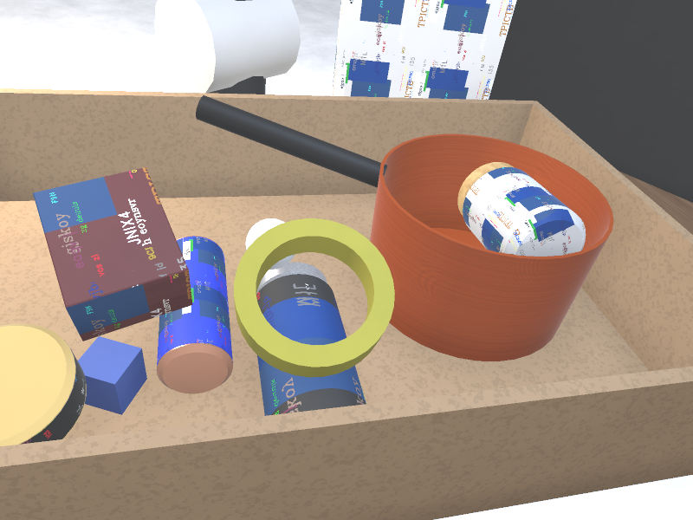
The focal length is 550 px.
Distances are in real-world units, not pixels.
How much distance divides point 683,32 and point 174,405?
2.616m

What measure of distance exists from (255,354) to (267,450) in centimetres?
18.4

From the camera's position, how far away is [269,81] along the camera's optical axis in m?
0.909

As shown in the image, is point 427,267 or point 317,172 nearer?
point 427,267

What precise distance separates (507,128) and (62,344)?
1.700 ft

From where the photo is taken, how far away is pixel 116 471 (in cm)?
25.0

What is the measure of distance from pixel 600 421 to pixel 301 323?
198 mm

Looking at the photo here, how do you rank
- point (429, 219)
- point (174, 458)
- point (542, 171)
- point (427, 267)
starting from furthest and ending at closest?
point (429, 219) → point (542, 171) → point (427, 267) → point (174, 458)

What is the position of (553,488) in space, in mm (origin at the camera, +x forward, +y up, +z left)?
(368, -153, -139)

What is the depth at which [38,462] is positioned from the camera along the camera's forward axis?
234mm

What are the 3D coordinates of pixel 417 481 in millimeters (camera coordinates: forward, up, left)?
(320, -129, -42)

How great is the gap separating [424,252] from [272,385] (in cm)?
15.4

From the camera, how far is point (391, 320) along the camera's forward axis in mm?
487

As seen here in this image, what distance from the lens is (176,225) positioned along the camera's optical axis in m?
0.568

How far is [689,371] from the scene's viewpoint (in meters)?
0.321

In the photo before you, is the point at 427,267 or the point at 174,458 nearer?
the point at 174,458

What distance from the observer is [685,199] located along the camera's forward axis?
2.502 m

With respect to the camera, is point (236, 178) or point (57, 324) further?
point (236, 178)

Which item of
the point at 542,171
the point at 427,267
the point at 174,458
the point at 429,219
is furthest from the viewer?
the point at 429,219

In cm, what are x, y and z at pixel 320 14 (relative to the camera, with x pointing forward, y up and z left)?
(126.1, 56.5, 6.1)

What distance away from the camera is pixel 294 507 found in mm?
307

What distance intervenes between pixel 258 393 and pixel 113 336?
13.1 cm

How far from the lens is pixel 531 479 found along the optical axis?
352mm
